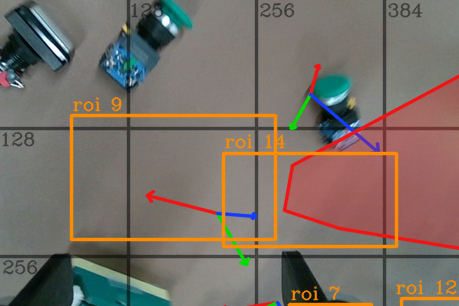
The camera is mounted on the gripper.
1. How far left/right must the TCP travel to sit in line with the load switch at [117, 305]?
left 2.7 inches
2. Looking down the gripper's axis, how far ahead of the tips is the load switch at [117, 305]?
roughly 6.9 inches
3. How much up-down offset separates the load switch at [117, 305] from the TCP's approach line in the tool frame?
down 5.4 inches
